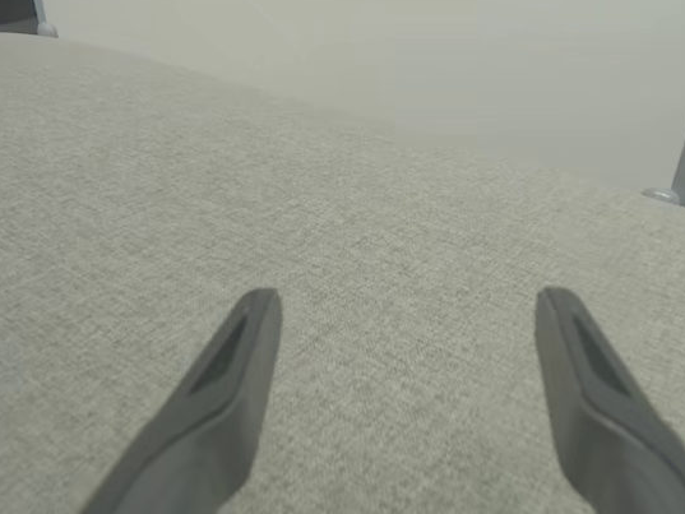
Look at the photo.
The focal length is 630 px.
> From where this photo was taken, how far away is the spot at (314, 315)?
Around 16.2 cm.
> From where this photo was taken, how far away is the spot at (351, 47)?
Around 71.3 cm.
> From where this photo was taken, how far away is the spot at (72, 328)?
Around 15.6 cm.
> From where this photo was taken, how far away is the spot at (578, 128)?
Around 59.2 cm.
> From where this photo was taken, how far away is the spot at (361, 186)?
Around 23.7 cm.
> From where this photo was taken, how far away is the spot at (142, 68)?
Around 40.1 cm.
